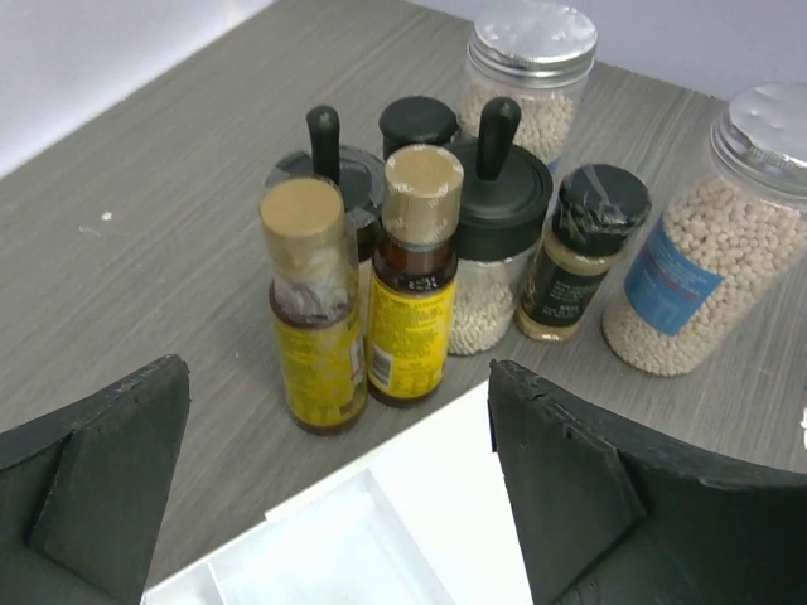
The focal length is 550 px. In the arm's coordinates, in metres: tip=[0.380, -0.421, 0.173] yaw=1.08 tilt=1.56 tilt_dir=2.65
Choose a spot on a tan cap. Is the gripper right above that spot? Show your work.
Tan cap: pixel (424, 169)
Where the gripper would land: (357, 533)
Error right in the picture ≈ 0.030 m
Error up in the picture ≈ 0.080 m
Picture right, in the arm's axes = (cos(yaw), sin(yaw)) = (cos(1.08), sin(1.08)) = (0.471, 0.882)
Picture up, in the arm's axes = (-sin(yaw), cos(yaw)) = (-0.882, 0.471)
Move = error right × picture right + error up × picture up = 0.030 × (0.471, 0.882) + 0.080 × (-0.882, 0.471) = (-0.056, 0.064) m
Goal = tip + move = (0.380, -0.421) + (-0.056, 0.064) = (0.324, -0.357) m
Length of the move = √((-0.056)² + 0.064²) = 0.085 m
Lined up (within 0.02 m)? 0.085 ≥ 0.02, so no
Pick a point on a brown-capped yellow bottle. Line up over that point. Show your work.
Brown-capped yellow bottle: pixel (309, 238)
Where the gripper would land: (357, 533)
Error right in the picture ≈ -0.010 m
Error up in the picture ≈ 0.051 m
Picture right, in the arm's axes = (cos(yaw), sin(yaw)) = (cos(1.08), sin(1.08)) = (0.471, 0.882)
Picture up, in the arm's axes = (-sin(yaw), cos(yaw)) = (-0.882, 0.471)
Move = error right × picture right + error up × picture up = -0.010 × (0.471, 0.882) + 0.051 × (-0.882, 0.471) = (-0.050, 0.015) m
Goal = tip + move = (0.380, -0.421) + (-0.050, 0.015) = (0.330, -0.406) m
Length of the move = √((-0.050)² + 0.015²) = 0.052 m
Lined up before the move (within 0.02 m)? 0.052 ≥ 0.02, so no
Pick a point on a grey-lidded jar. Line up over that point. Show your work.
Grey-lidded jar: pixel (531, 47)
Where the gripper would land: (357, 533)
Error right in the picture ≈ 0.085 m
Error up in the picture ≈ 0.165 m
Picture right, in the arm's axes = (cos(yaw), sin(yaw)) = (cos(1.08), sin(1.08)) = (0.471, 0.882)
Picture up, in the arm's axes = (-sin(yaw), cos(yaw)) = (-0.882, 0.471)
Move = error right × picture right + error up × picture up = 0.085 × (0.471, 0.882) + 0.165 × (-0.882, 0.471) = (-0.105, 0.153) m
Goal = tip + move = (0.380, -0.421) + (-0.105, 0.153) = (0.275, -0.268) m
Length of the move = √((-0.105)² + 0.153²) = 0.186 m
Lined up before the move (within 0.02 m)? 0.186 ≥ 0.02, so no
